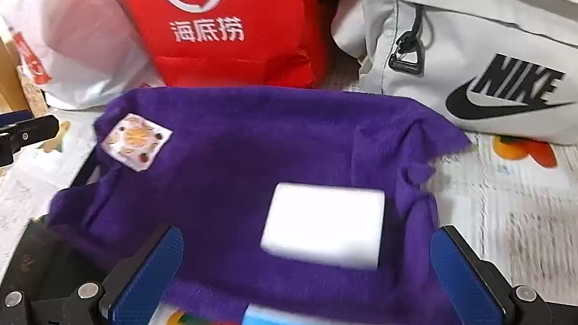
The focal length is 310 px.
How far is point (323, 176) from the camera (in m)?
0.268
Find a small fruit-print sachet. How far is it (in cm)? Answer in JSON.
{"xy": [135, 142], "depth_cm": 30.4}
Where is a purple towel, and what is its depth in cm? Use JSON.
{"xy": [252, 151], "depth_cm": 29.5}
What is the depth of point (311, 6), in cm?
27.6
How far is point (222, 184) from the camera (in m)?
0.272
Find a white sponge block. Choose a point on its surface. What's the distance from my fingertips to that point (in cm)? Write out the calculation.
Where the fingertips would meet: pixel (310, 224), depth ≈ 12.9 cm
White sponge block: pixel (324, 232), depth ≈ 19.4 cm
Forward = object depth − fingertip depth = 19.4 − 12.9 = 6.5 cm
Right of the fingertips ≈ 1.0 cm
Down from the fingertips ≈ 2.4 cm
Total distance = √(forward² + right² + down²) = √(6.5² + 1.0² + 2.4²) = 7.0 cm
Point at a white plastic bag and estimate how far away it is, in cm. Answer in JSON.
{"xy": [63, 2], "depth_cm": 25.6}
